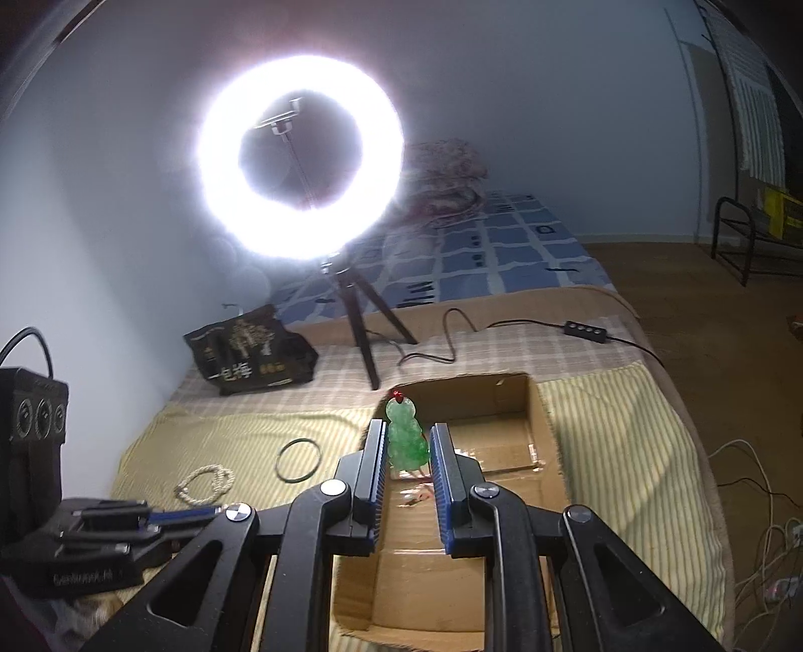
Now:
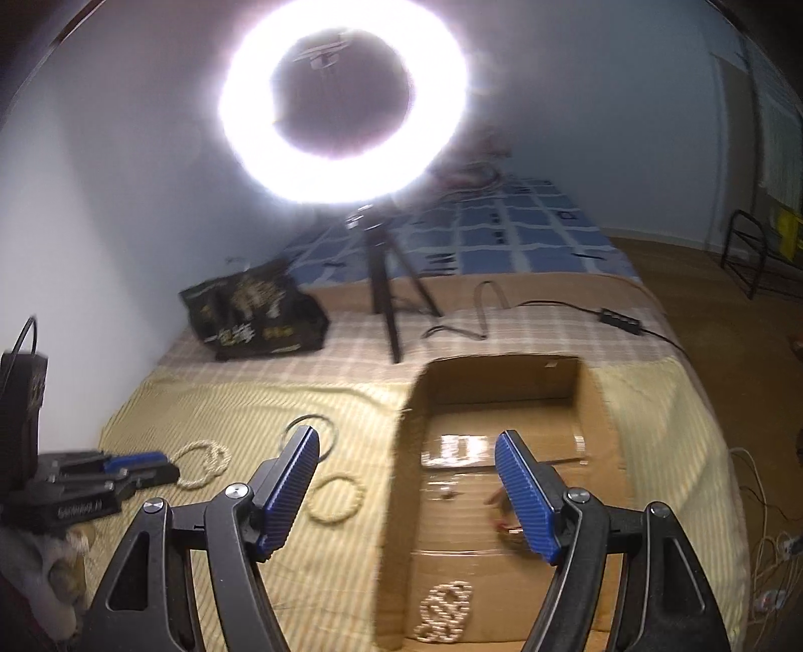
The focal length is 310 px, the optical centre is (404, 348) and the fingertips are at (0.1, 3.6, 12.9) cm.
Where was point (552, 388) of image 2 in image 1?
[504, 404]
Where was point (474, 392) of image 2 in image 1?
[435, 411]
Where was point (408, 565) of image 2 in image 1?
[377, 562]
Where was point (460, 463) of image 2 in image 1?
[425, 474]
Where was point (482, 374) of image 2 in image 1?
[440, 395]
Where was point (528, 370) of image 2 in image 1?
[482, 389]
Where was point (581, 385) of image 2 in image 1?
[531, 399]
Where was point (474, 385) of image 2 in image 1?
[434, 405]
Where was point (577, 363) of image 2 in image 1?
[526, 379]
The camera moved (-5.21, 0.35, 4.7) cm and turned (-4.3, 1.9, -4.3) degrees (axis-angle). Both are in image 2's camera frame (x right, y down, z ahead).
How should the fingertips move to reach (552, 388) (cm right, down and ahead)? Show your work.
Same point in image 1: (504, 404)
Lens distortion: too large to triangulate
Estimated depth ≈ 29.4 cm
Right of the camera ≈ 15.5 cm
Down from the camera ≈ 4.2 cm
Offset = (right, down, depth) - fingertips = (15.5, 4.2, 29.4) - (0.1, 3.6, 12.9) = (15.4, 0.6, 16.5) cm
If I closed now, would that point be between the fingertips? no
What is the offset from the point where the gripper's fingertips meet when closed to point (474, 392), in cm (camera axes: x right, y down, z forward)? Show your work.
Same point in image 1: (435, 411)
Lens distortion: small
With the camera's turn undone = (435, 411) rotated by (4.3, -1.9, 4.3) degrees = (420, 389)
Disparity in x = 420 - 474 = -54 px
Pixels from centre = 420 - 404 = 16 px
Depth = (focal length * move right - pixels from centre * move ahead) / disparity = (310 * (-5.21) - 16 * 4.7) / (-54) = (-1615.1 - 75.2) / (-54) = -1690.3 / (-54) = 31.3 cm
Right of the camera ≈ 7.3 cm
Down from the camera ≈ 4.6 cm
Offset = (right, down, depth) - fingertips = (7.3, 4.6, 31.3) - (0.1, 3.6, 12.9) = (7.2, 1.0, 18.4) cm
If I closed now, would that point be between the fingertips? no
